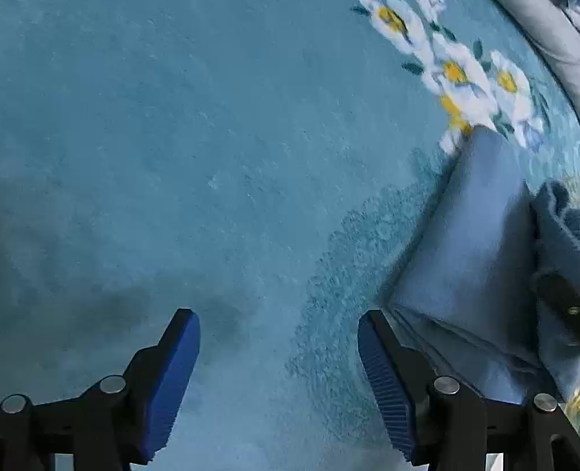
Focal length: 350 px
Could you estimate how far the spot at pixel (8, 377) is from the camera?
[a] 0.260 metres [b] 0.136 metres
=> b
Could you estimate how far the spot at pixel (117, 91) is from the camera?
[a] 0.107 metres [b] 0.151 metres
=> b
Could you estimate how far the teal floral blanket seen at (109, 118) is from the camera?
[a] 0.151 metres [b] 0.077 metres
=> a
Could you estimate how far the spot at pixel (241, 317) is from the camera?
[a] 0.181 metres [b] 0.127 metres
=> a
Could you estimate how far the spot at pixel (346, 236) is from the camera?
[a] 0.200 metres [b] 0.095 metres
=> a
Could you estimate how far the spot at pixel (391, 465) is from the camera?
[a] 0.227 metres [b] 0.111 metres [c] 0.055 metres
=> a
